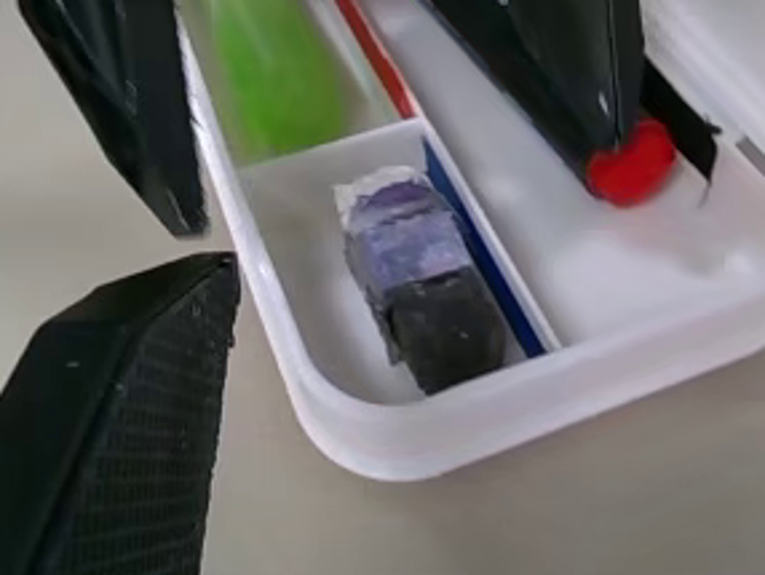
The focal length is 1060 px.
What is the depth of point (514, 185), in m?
0.205
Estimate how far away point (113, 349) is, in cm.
7.5
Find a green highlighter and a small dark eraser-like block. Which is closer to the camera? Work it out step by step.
Green highlighter: at (274, 60), depth ≈ 20.8 cm
Small dark eraser-like block: at (405, 247), depth ≈ 18.1 cm
Depths: 18.1 < 20.8
Answer: small dark eraser-like block
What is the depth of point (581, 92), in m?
0.173
